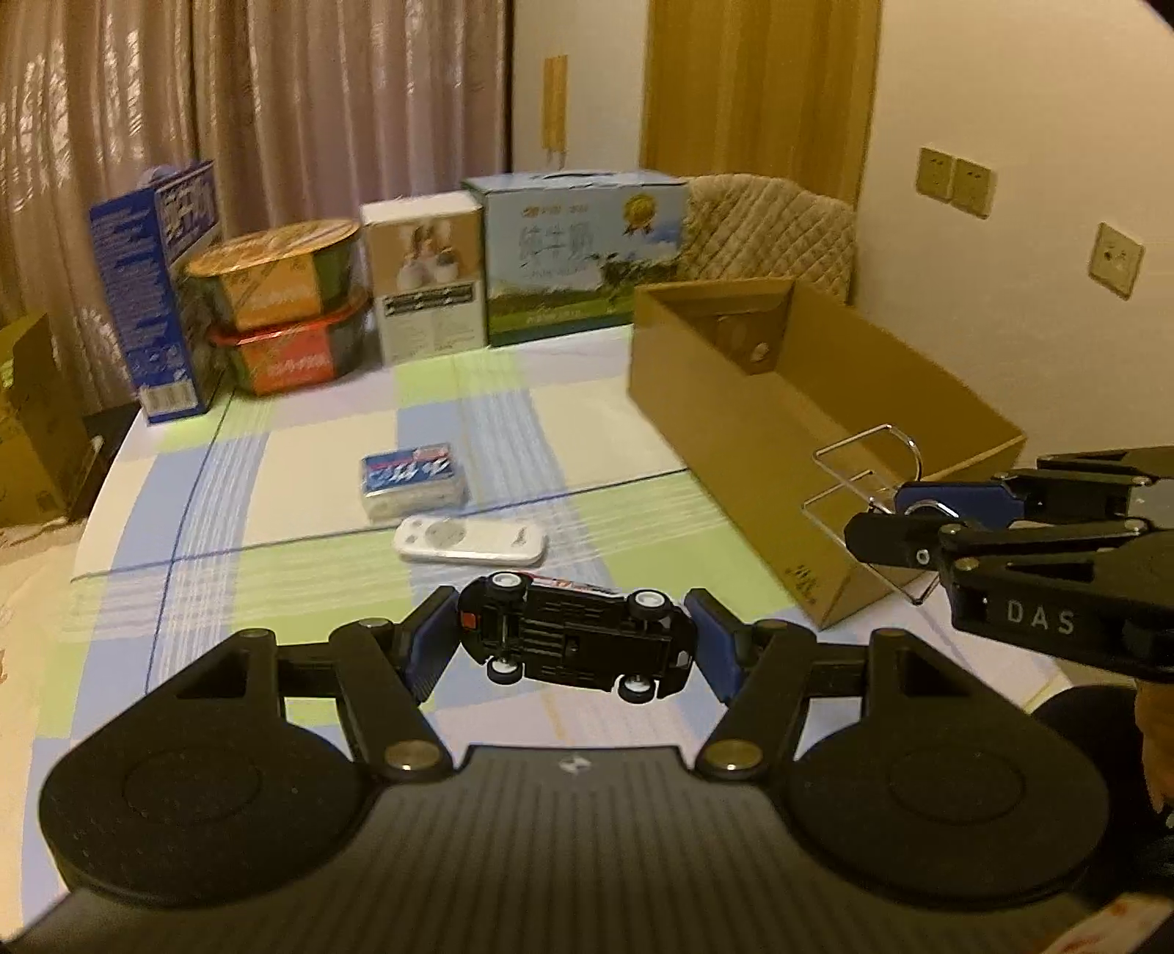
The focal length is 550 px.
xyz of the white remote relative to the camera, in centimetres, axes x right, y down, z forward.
[-11.6, 5.7, 40.6]
